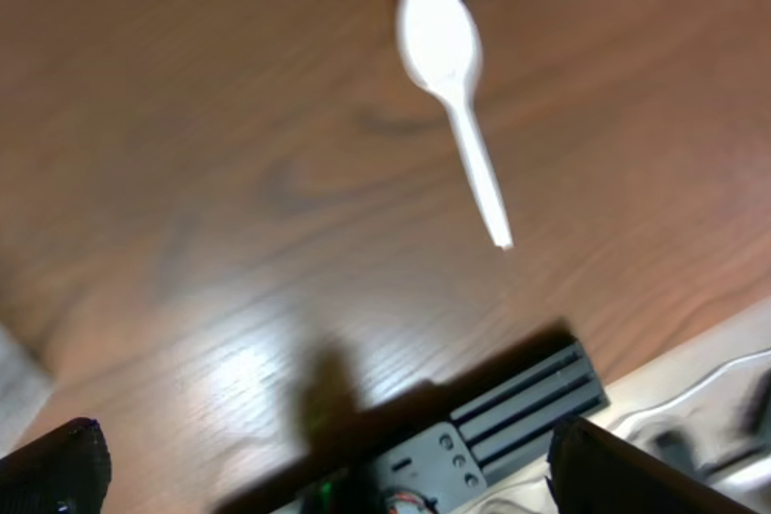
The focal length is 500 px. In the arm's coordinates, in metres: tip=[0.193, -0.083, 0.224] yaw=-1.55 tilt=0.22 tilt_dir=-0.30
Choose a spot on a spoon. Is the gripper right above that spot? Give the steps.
Spoon: pixel (437, 30)
Where the gripper would land: (295, 247)
Offset right in the image ~ 0.086 m
Offset up in the image ~ 0.132 m
Image right, in the arm's axes = (cos(yaw), sin(yaw)) = (cos(-1.55), sin(-1.55)) = (0.021, -1.000)
Image up, in the arm's axes = (-sin(yaw), cos(yaw)) = (1.000, 0.021)
Move = offset right * image right + offset up * image up = 0.086 * (0.021, -1.000) + 0.132 * (1.000, 0.021) = (0.134, -0.083) m
New position = tip + move = (0.193, -0.083) + (0.134, -0.083) = (0.327, -0.166) m
Length of the move = sqrt(0.134**2 + (-0.083)**2) = 0.158 m
Lined up (within 0.02 m)? 0.158 >= 0.02, so no
